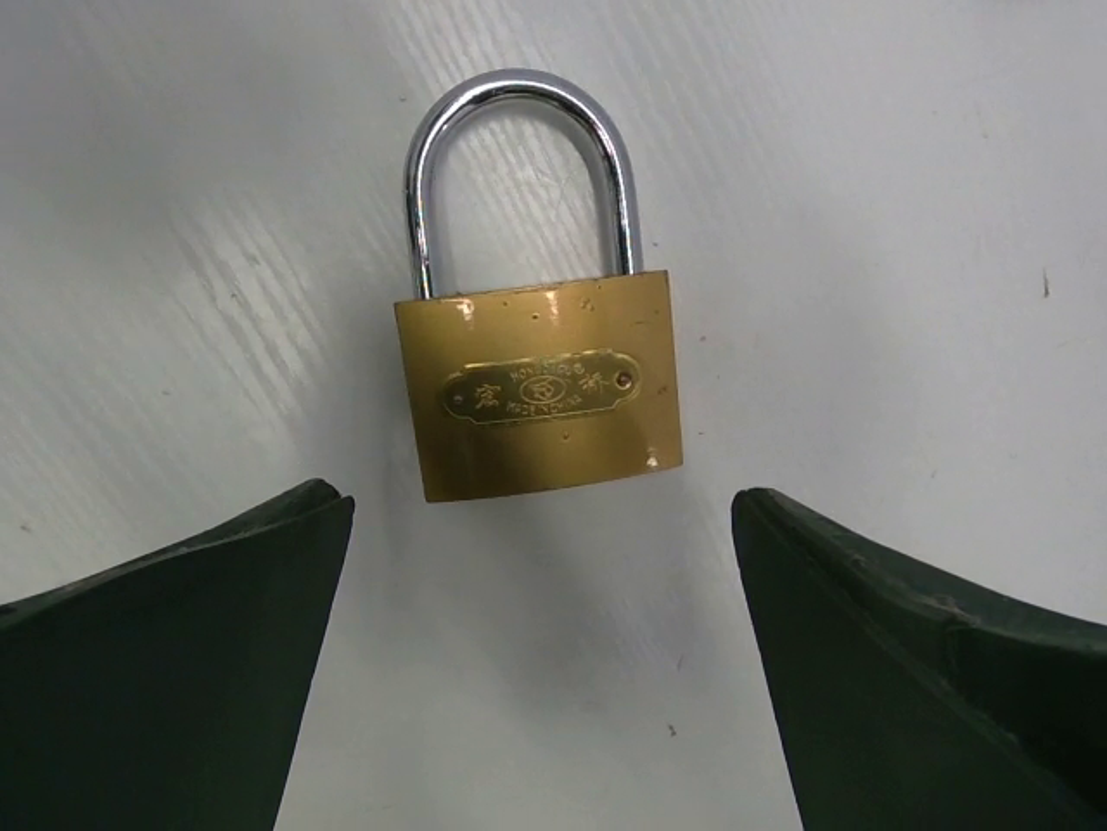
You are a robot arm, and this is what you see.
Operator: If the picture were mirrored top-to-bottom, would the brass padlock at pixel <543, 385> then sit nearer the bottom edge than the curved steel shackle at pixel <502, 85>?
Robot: no
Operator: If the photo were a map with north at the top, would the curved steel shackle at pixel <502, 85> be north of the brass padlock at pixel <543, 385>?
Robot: yes
